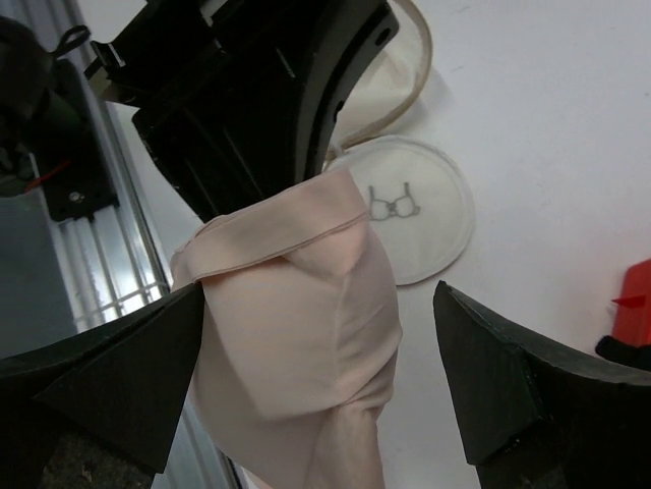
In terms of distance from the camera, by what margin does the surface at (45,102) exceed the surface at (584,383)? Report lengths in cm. 32.1 centimeters
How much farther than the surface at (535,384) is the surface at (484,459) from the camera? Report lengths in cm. 2.6 centimeters
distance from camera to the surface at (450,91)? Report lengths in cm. 45.1 centimeters
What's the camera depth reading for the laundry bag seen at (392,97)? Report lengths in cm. 40.3 centimeters
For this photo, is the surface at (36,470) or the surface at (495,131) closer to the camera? the surface at (36,470)
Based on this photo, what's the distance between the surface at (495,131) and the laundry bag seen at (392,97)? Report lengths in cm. 12.5 centimeters
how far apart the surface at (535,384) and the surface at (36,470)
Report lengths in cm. 9.0 centimeters
